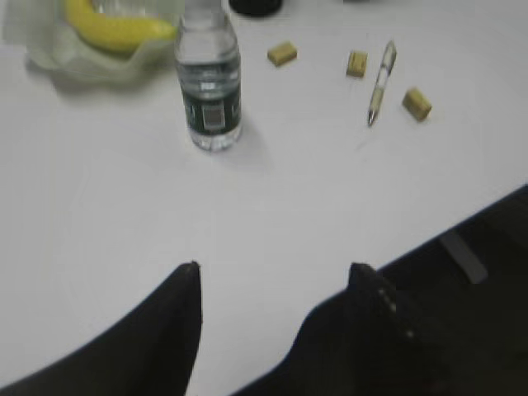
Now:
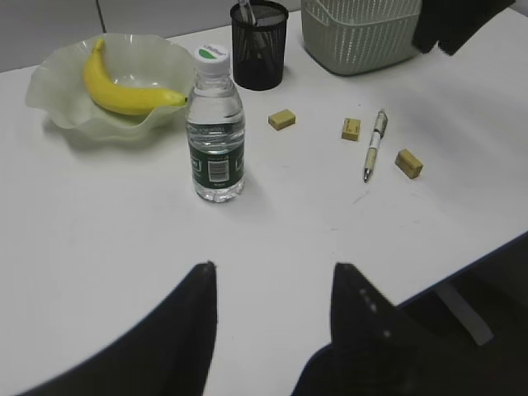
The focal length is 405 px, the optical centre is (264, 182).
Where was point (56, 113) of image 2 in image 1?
[37, 51]
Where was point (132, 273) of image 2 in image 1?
[129, 224]
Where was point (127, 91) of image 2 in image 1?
[112, 24]
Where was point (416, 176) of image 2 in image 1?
[423, 119]
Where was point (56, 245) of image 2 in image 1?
[49, 195]
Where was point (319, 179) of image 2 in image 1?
[321, 122]
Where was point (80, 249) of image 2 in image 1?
[74, 199]
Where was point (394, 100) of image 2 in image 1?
[405, 30]
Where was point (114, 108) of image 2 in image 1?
[99, 43]
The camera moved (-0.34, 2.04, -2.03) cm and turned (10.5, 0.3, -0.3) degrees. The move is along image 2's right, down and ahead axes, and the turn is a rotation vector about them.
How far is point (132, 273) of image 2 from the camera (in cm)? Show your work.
Match in image 1: (129, 224)
Lens distortion: small
With the camera's turn undone = (129, 224) rotated by (-10.5, -0.3, 0.3) degrees = (121, 301)
Parallax in y = 301 - 273 = 28 px
Pixels from centre = 301 - 182 = 119 px
Depth = (focal length · move down - pixels from centre · move ahead) / parallax = (405 · 2.04 - 119 · (-2.03)) / 28 = (826.2 - (-241.57)) / 28 = 1067.77 / 28 = 38.1 cm
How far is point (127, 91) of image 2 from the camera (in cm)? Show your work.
Match in image 1: (112, 24)
Lens distortion: small
With the camera's turn undone = (112, 24) rotated by (-10.5, -0.3, 0.3) degrees = (118, 104)
Parallax in y = 104 - 91 = 13 px
Pixels from centre = 104 - 182 = -78 px
Depth = (focal length · move down - pixels from centre · move ahead) / parallax = (405 · 2.04 - (-78) · (-2.03)) / 13 = (826.2 - 158.34) / 13 = 667.86 / 13 = 51.4 cm
